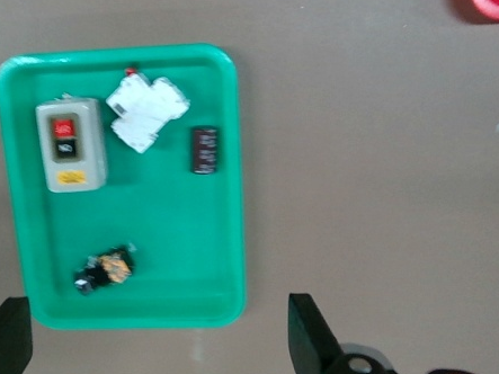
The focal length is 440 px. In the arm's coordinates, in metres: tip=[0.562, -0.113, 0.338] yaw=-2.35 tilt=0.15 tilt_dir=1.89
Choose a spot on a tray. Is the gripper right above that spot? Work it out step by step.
Tray: at (181, 217)
Going straight down, the gripper lands at: (199, 131)
Error right in the picture ≈ -0.023 m
Error up in the picture ≈ -0.110 m
Picture right, in the arm's axes = (cos(yaw), sin(yaw)) = (cos(-2.35), sin(-2.35)) = (-0.703, -0.711)
Picture up, in the arm's axes = (-sin(yaw), cos(yaw)) = (0.711, -0.703)
Move = error right · picture right + error up · picture up = -0.023 · (-0.703, -0.711) + (-0.110) · (0.711, -0.703) = (-0.062, 0.094) m
Goal = tip + move = (0.562, -0.113) + (-0.062, 0.094) = (0.500, -0.019) m
Length of the move = √((-0.062)² + 0.094²) = 0.113 m
Lined up (within 0.02 m)? 0.113 ≥ 0.02, so no
